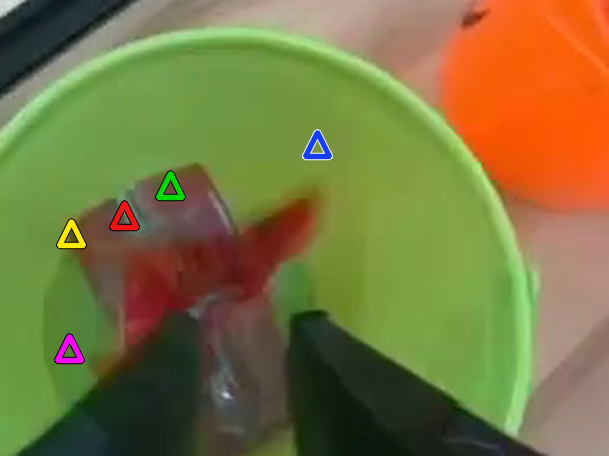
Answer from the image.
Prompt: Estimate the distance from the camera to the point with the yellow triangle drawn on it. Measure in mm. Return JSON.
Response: {"result_mm": 211}

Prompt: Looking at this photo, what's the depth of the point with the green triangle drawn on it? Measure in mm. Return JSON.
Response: {"result_mm": 221}

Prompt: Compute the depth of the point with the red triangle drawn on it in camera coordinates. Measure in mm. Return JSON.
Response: {"result_mm": 217}

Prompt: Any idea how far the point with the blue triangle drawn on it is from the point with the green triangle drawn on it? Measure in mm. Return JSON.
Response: {"result_mm": 46}

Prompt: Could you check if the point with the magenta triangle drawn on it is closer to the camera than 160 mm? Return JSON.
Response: {"result": false}

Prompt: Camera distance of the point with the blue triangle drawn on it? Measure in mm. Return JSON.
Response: {"result_mm": 219}

